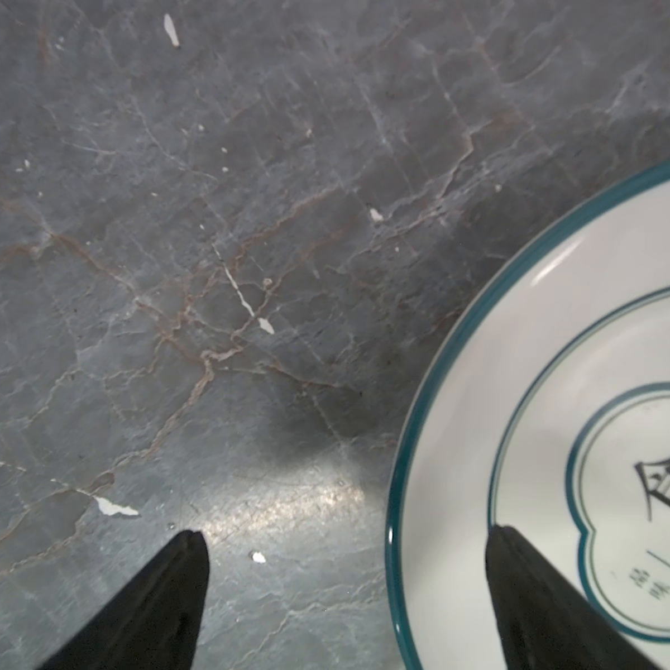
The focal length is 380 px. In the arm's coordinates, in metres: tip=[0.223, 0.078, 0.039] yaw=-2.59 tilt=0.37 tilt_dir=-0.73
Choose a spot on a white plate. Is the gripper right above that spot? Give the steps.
White plate: at (654, 408)
Where the gripper would land: (352, 481)
Gap right in the picture ≈ 0.092 m
Gap up in the picture ≈ 0.027 m
Picture right, in the arm's axes = (cos(yaw), sin(yaw)) = (cos(-2.59), sin(-2.59)) = (-0.852, -0.524)
Picture up, in the arm's axes = (-sin(yaw), cos(yaw)) = (0.524, -0.852)
Move = gap right * picture right + gap up * picture up = 0.092 * (-0.852, -0.524) + 0.027 * (0.524, -0.852) = (-0.064, -0.071) m
Target = tip + move = (0.223, 0.078) + (-0.064, -0.071) = (0.159, 0.007) m
Length of the move = sqrt((-0.064)^2 + (-0.071)^2) = 0.096 m
Lined up (within 0.02 m)? 0.096 >= 0.02, so no
